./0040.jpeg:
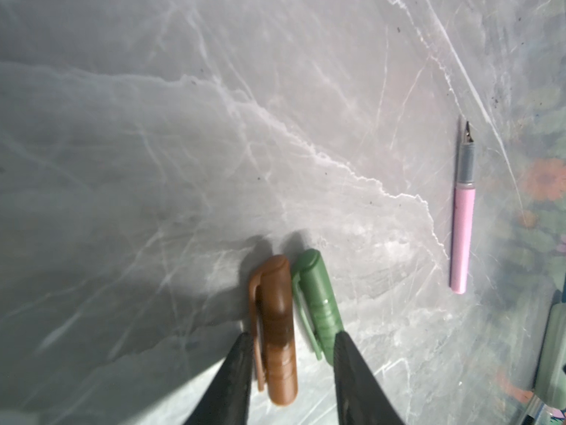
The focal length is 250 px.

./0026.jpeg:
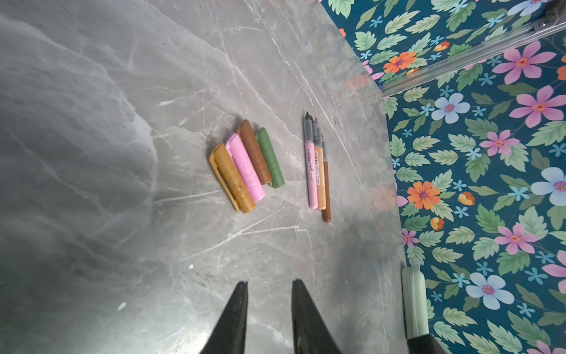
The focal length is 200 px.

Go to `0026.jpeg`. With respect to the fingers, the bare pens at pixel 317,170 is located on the right.
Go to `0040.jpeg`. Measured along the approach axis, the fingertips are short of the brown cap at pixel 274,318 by 0.5cm.
